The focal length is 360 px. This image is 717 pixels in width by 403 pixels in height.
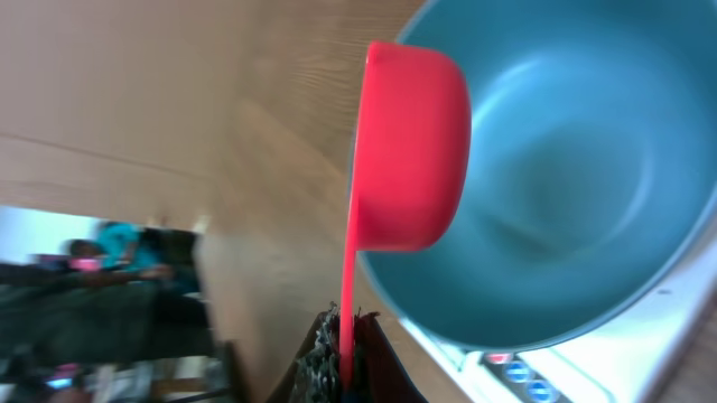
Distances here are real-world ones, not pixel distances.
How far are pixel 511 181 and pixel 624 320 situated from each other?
0.275ft

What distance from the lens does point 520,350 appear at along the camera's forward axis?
11.7 cm

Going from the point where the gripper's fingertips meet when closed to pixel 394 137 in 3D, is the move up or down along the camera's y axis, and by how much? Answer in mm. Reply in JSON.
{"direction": "up", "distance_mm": 51}

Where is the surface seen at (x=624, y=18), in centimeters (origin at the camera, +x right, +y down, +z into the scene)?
(10.9, -7.4, 14.7)

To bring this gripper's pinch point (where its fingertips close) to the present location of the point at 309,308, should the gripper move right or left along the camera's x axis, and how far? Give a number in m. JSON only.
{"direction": "left", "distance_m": 0.053}

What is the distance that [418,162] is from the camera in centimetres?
9.5

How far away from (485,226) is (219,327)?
60.5 cm

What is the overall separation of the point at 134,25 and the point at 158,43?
5.0cm

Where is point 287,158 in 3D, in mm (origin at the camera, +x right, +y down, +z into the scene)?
(-104, -63, 556)

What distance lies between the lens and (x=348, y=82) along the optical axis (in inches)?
17.64

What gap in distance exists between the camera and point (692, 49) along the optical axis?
0.128m

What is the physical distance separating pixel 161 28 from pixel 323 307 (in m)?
0.708

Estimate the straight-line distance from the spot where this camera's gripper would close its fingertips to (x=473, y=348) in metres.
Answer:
0.062

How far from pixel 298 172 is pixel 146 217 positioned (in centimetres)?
58.6

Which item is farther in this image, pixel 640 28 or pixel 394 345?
pixel 394 345

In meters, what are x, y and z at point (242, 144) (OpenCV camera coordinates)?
(-0.234, -0.114, 0.754)

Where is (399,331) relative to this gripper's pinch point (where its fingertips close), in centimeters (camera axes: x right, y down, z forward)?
(3.7, 7.5, 20.8)

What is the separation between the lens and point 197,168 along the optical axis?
90.0 centimetres

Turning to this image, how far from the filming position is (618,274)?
14.7cm

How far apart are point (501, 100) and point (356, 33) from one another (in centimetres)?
30.1

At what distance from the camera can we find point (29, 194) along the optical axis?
30.31 inches

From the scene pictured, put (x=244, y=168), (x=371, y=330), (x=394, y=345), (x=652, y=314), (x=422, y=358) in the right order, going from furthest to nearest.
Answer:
(x=244, y=168) > (x=394, y=345) > (x=422, y=358) > (x=652, y=314) > (x=371, y=330)

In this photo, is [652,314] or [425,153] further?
[652,314]

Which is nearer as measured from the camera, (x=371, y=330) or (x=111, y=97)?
(x=371, y=330)

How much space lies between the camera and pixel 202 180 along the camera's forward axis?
91.5cm

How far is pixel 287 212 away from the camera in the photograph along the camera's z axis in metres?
0.520

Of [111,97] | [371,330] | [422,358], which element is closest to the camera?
[371,330]
